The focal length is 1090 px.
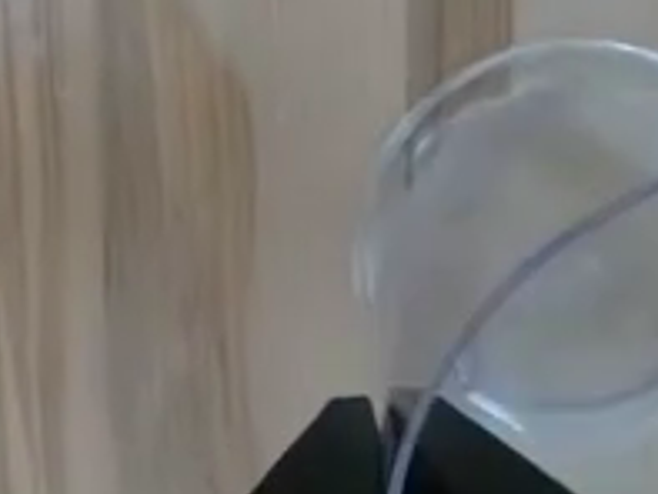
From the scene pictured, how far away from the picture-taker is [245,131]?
0.551 feet

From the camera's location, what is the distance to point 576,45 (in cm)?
17.1

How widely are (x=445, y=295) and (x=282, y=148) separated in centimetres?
3.8

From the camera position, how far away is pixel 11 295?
0.560ft

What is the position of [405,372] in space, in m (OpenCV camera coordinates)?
(0.013, 0.021, 0.183)

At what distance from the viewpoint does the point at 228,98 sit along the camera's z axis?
6.54 inches

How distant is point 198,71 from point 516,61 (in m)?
0.049

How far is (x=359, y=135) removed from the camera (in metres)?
0.170

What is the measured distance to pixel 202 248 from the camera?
0.172 metres

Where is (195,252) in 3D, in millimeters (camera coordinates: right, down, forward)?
(-22, 1, 172)

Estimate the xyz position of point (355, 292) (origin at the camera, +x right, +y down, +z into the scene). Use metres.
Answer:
(0.004, 0.007, 0.178)

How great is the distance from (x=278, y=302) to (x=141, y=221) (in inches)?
1.01

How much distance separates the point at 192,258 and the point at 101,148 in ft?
0.074

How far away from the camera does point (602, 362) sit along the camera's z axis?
0.603 feet

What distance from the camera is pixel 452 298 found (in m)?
0.182

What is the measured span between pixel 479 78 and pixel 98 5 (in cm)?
5.9

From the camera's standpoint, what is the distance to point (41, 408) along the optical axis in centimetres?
17.6
